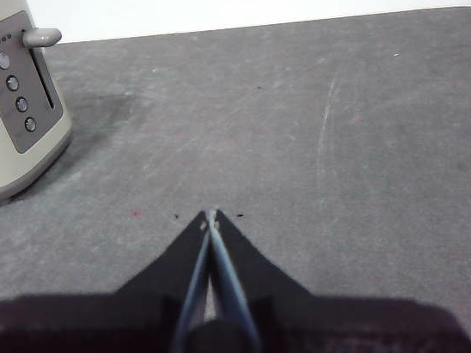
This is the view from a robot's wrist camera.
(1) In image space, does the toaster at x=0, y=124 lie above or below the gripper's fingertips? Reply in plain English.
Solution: The toaster at x=0, y=124 appears above the gripper's fingertips in the 2D image.
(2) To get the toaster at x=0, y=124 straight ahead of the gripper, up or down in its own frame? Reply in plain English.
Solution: In the gripper frame, pointing straight at the toaster at x=0, y=124 requires the gripper to move down.
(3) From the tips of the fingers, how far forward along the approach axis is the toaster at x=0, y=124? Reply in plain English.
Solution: The remaining forward travel before the fingers are even with the toaster at x=0, y=124 is 21.2 cm.
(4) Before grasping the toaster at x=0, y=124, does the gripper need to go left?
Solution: Yep
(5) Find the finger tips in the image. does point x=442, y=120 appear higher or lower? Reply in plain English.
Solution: Point x=442, y=120 is higher in the image.
